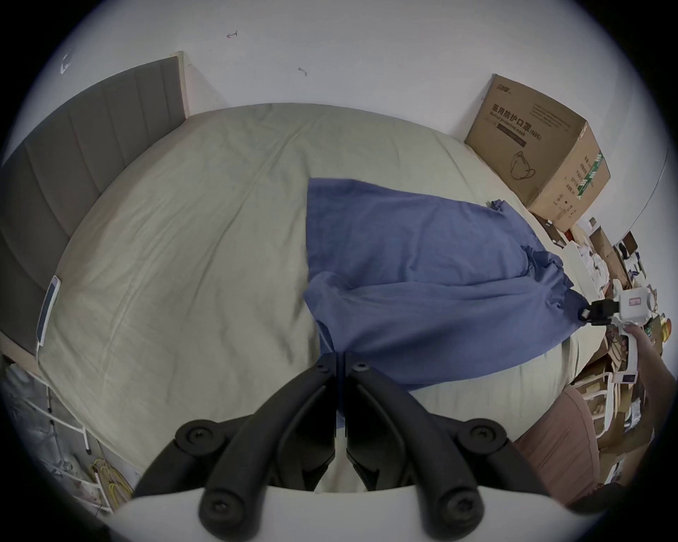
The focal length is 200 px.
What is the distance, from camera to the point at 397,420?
5.3 centimetres

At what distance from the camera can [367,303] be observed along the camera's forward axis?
0.665 ft

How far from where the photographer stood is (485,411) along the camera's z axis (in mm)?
164

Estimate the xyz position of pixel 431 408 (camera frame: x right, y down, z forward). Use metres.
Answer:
(0.098, 0.145, 0.167)

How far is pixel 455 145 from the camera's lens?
0.712 m

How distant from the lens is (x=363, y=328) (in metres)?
0.177

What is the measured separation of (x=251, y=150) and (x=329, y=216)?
0.291 m

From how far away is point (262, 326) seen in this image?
0.630 ft

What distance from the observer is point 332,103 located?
0.727m

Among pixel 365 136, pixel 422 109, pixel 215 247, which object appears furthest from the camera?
pixel 422 109

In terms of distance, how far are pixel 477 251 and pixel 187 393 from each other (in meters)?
0.448

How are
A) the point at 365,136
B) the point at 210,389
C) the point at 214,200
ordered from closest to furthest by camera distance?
the point at 210,389, the point at 214,200, the point at 365,136

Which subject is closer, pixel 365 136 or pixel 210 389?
pixel 210 389

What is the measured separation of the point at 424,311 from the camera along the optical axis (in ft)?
0.667

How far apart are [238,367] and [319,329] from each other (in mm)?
91

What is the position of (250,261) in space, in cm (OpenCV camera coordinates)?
(-10.8, -1.3, 22.9)

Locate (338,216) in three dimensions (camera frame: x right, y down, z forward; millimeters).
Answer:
(-1, -81, 287)

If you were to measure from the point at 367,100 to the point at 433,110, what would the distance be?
0.353 metres

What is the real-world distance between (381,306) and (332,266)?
0.076 meters

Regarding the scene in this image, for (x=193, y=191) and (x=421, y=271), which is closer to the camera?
(x=421, y=271)

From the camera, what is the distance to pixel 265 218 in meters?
0.268

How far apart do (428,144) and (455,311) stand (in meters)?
0.673

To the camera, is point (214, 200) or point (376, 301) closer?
point (376, 301)
